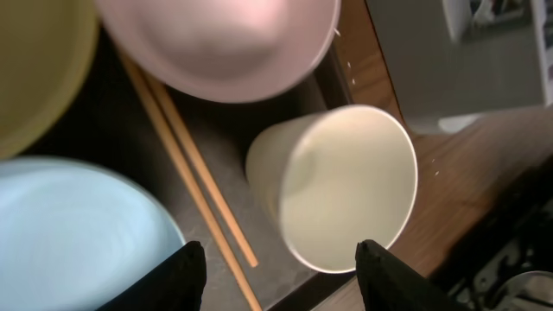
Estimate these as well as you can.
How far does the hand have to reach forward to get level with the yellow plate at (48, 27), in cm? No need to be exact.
Approximately 9 cm.

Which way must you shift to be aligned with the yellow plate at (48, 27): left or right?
The answer is left.

